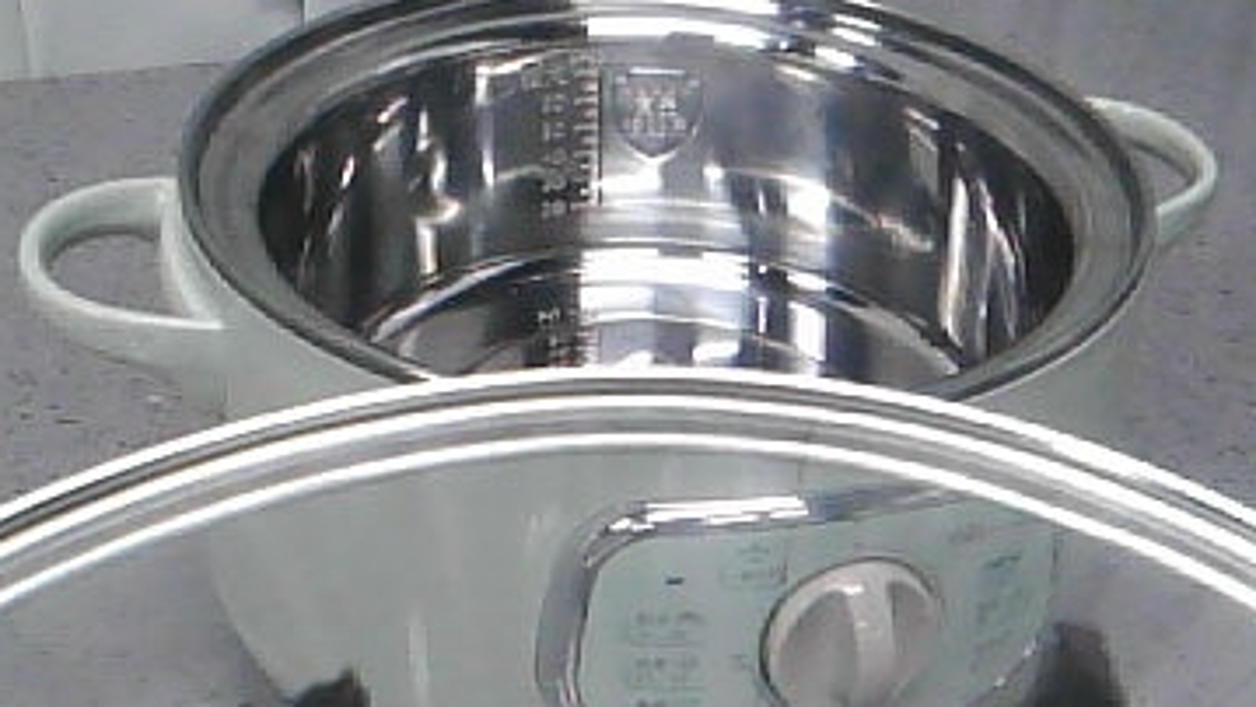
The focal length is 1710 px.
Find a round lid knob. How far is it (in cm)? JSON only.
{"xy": [855, 628], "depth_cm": 35.3}
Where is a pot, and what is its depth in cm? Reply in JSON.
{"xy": [589, 166], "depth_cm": 52.1}
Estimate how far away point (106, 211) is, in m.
0.413
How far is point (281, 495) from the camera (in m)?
0.170
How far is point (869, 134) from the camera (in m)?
0.506
